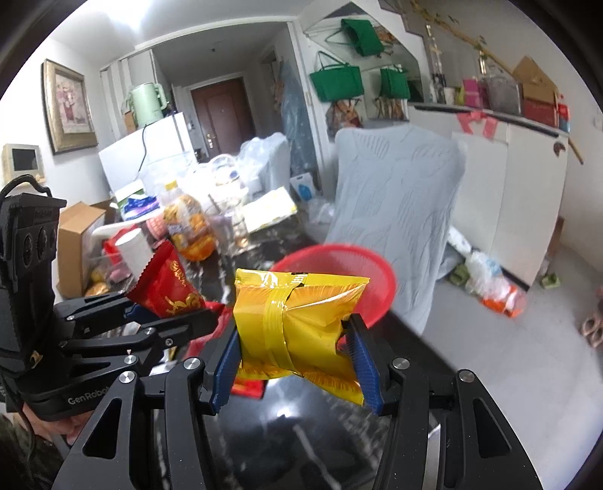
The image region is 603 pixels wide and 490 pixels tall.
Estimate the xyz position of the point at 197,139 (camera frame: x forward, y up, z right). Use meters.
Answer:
(3.145, 1.899, -1.600)

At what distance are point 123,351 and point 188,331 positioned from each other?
0.142ft

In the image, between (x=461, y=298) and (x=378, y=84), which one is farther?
(x=378, y=84)

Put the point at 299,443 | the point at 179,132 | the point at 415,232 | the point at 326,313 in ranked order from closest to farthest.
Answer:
the point at 326,313
the point at 299,443
the point at 415,232
the point at 179,132

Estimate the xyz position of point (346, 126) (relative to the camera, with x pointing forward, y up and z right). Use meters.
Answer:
(1.781, 1.153, 0.442)

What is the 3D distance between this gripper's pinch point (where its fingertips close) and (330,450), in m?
0.163

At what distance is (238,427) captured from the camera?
204mm

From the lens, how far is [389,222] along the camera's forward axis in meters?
0.559

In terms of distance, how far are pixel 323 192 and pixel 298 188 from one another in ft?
0.792

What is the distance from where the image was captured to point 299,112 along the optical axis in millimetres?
1883

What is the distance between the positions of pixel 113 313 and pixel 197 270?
1.230 ft

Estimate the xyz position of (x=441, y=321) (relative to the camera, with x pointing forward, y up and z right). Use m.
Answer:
(1.019, -0.338, 0.759)

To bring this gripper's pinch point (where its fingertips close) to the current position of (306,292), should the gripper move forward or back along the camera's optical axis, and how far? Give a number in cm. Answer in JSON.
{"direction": "back", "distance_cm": 3.5}

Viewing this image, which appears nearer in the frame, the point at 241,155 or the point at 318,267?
the point at 318,267

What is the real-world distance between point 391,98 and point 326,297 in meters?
2.590

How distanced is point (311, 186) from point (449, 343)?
5.922 feet

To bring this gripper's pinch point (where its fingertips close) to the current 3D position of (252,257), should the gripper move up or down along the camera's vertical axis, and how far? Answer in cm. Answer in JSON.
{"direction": "up", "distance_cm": 3.6}

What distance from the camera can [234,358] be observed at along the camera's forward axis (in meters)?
0.088

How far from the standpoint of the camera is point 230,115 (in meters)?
3.262

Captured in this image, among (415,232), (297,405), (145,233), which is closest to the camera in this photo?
(297,405)

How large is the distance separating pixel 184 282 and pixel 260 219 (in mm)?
447

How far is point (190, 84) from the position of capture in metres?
2.646

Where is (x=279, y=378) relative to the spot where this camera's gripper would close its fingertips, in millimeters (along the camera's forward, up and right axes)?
(123, -110, -22)

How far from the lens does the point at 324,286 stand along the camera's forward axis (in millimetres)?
96

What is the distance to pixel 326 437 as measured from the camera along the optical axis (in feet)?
0.600

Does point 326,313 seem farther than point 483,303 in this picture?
No

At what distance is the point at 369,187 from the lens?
2.004 feet
